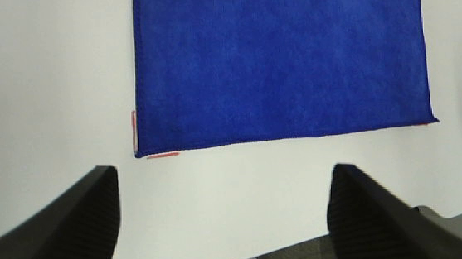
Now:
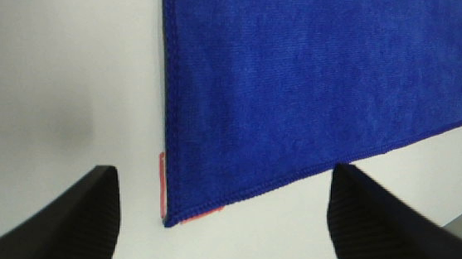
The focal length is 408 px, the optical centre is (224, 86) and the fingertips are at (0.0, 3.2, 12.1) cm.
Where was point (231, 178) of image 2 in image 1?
[183, 133]
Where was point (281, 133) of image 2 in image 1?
[221, 109]
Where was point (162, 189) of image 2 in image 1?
[134, 133]
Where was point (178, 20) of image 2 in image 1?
[142, 32]
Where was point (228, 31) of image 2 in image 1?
[177, 40]
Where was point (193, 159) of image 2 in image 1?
[154, 116]
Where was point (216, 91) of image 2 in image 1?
[169, 76]
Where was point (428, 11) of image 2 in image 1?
[347, 35]
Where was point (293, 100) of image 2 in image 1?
[230, 88]
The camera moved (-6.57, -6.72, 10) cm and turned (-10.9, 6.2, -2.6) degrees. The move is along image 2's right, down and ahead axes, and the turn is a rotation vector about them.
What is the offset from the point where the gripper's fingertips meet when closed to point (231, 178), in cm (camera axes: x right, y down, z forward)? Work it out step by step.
In image 1: (183, 133)
Lens distortion: small
Without the rotation = (183, 133) rotated by (10.9, -6.2, 2.6) degrees = (137, 52)
Disparity in y = 52 - 178 = -126 px
Pixels from centre = 52 - 86 = -34 px
Depth = (focal length × move down - pixels from centre × move ahead) / disparity = (408 × (-6.72) - (-34) × 10) / (-126) = (-2741.76 - (-340)) / (-126) = -2401.76 / (-126) = 19.1 cm
Right of the camera = (x - centre x) × depth / focal length = (231 - 224) × 19.1 / 408 = 0.3 cm
Down from the camera = (y - centre y) × depth / focal length = (178 - 86) × 19.1 / 408 = 4.3 cm
Offset = (right, down, depth) - fingertips = (0.3, 4.3, 19.1) - (0.0, 3.2, 12.1) = (0.3, 1.1, 7.0) cm
Would closing now pinch that exact spot? no
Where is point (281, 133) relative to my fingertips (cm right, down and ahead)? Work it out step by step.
In image 1: (221, 109)
Lens distortion: small
Without the rotation = (221, 109) rotated by (10.9, -6.2, 2.6) degrees = (177, 30)
Disparity in x = 177 - 281 = -104 px
Pixels from centre = 177 - 224 = -47 px
Depth = (focal length × move right - pixels from centre × move ahead) / disparity = (408 × (-6.57) - (-47) × 10) / (-104) = (-2680.56 - (-470)) / (-104) = -2210.56 / (-104) = 21.3 cm
Right of the camera = (x - centre x) × depth / focal length = (281 - 224) × 21.3 / 408 = 3.0 cm
Down from the camera = (y - centre y) × depth / focal length = (133 - 86) × 21.3 / 408 = 2.5 cm
Offset = (right, down, depth) - fingertips = (3.0, 2.5, 21.3) - (0.0, 3.2, 12.1) = (3.0, -0.7, 9.2) cm
Would closing now pinch that exact spot? no
